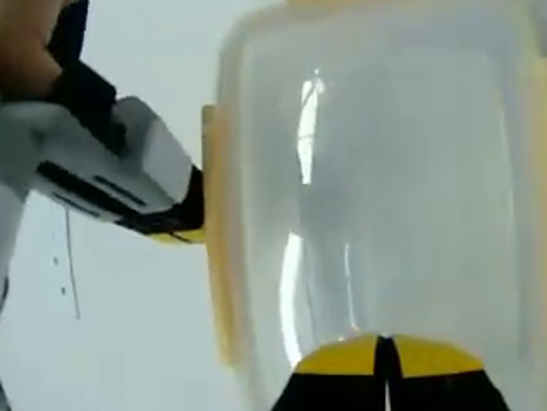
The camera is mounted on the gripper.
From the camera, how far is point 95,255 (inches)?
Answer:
Estimated at 12.9 in.
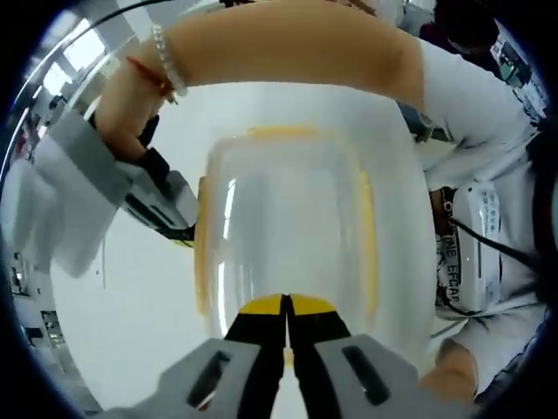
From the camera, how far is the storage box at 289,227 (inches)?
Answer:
Estimated at 8.6 in.
